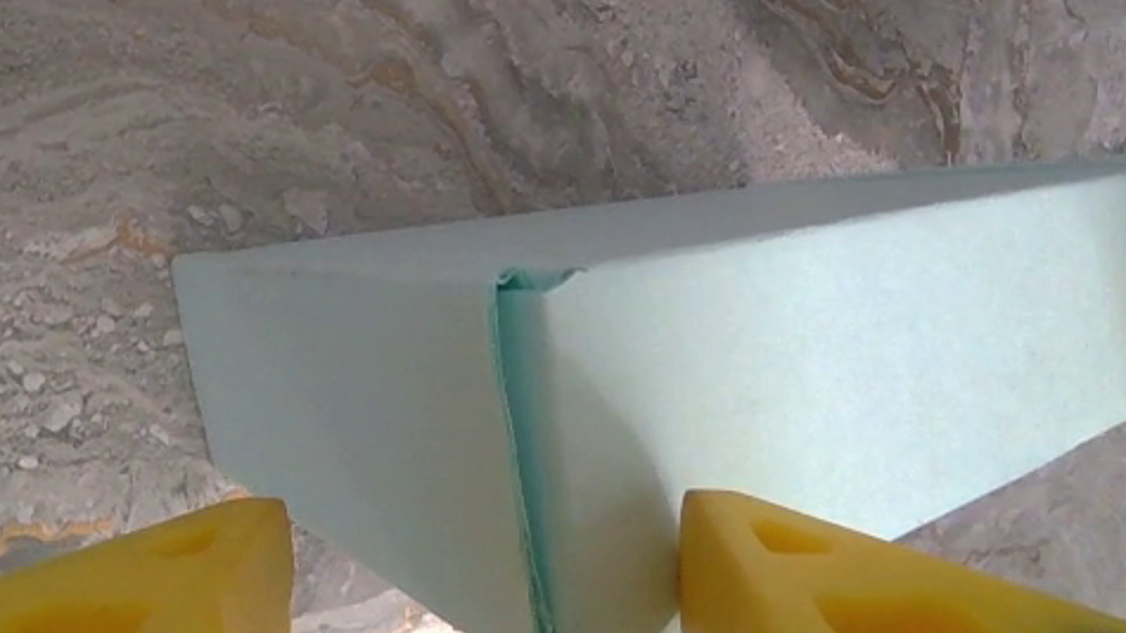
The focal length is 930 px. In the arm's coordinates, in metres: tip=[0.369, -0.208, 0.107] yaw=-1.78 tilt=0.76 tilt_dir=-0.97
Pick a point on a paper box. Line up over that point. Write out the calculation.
Paper box: pixel (487, 404)
Going straight down, the gripper lands at: (477, 552)
Error right in the picture ≈ -0.001 m
Error up in the picture ≈ 0.016 m
Picture right, in the arm's axes = (cos(yaw), sin(yaw)) = (cos(-1.78), sin(-1.78)) = (-0.208, -0.978)
Picture up, in the arm's axes = (-sin(yaw), cos(yaw)) = (0.978, -0.208)
Move = error right × picture right + error up × picture up = -0.001 × (-0.208, -0.978) + 0.016 × (0.978, -0.208) = (0.016, -0.002) m
Target = tip + move = (0.369, -0.208) + (0.016, -0.002) = (0.385, -0.210) m
Distance to move = √(0.016² + (-0.002)²) = 0.016 m
Lined up before the move (within 0.02 m)? 0.016 < 0.02, so yes
